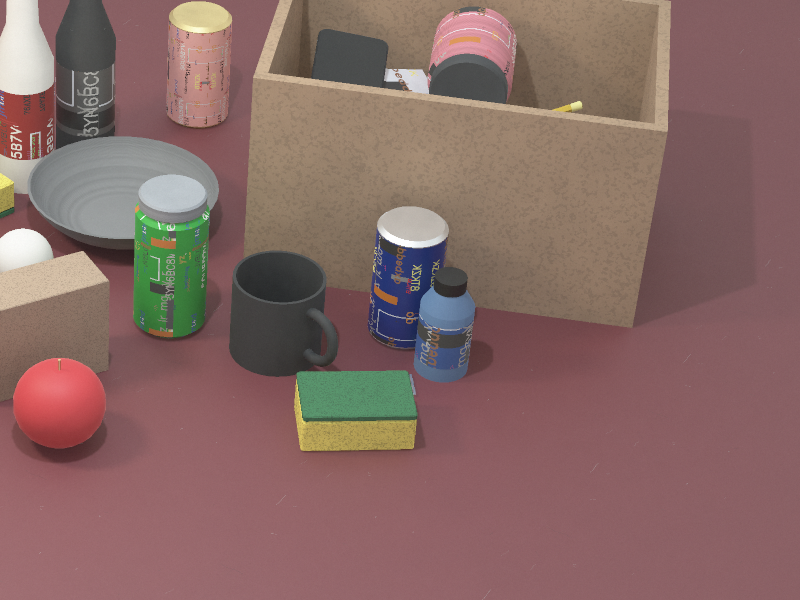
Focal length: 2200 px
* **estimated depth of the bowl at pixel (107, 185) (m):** 2.23
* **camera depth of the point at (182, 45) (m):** 2.29
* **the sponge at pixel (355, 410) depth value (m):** 1.92
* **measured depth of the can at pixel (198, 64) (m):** 2.30
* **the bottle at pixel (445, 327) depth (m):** 1.99
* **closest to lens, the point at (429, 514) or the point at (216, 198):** point at (429, 514)
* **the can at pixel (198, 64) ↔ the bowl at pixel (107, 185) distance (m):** 0.17
